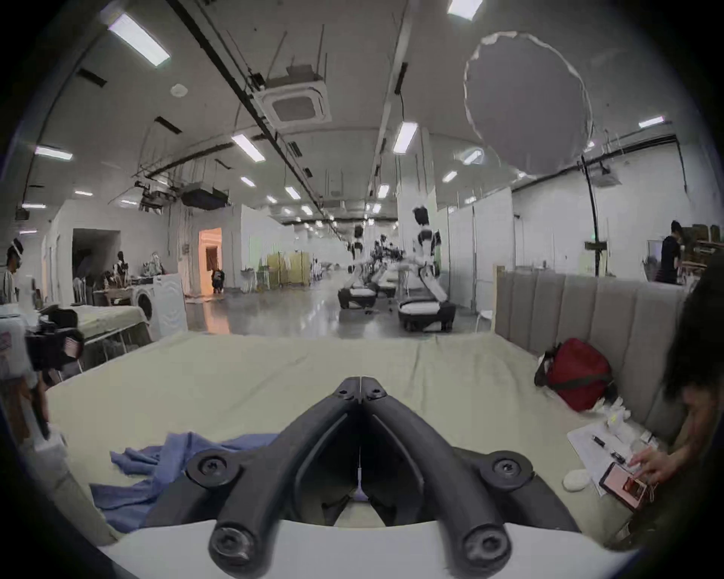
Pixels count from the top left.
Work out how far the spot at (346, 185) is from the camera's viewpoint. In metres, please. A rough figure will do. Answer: 8.2 meters
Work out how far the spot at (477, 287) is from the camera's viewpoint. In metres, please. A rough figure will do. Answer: 3.1 meters
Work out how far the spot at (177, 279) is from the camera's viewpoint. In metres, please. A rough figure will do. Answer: 2.2 meters
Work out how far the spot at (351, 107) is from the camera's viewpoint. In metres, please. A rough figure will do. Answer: 4.3 meters
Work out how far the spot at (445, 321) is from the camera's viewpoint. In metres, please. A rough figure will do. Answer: 2.4 meters
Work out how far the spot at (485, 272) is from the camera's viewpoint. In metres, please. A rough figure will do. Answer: 2.8 meters
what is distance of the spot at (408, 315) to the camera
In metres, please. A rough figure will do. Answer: 2.5 meters
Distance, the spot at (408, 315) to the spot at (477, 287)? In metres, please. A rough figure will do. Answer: 1.4 meters
